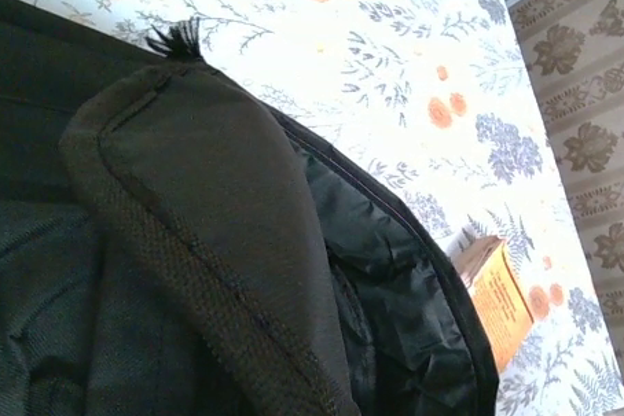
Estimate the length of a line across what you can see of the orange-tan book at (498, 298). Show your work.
Physical span ≈ 11.2 cm
Opposite edges: (475, 242), (518, 346)
Apparent span = sqrt((518 - 475)^2 + (346 - 242)^2) = 113 px
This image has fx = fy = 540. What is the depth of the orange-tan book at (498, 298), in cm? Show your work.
Depth = focal length * physical span / apparent span = 540 * 11.2 / 113 = 53.5 cm
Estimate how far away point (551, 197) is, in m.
0.67
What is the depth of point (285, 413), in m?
0.07
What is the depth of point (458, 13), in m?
0.63
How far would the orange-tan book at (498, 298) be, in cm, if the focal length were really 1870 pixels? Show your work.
Depth = focal length * physical span / apparent span = 1870 * 11.2 / 113 = 185.3 cm
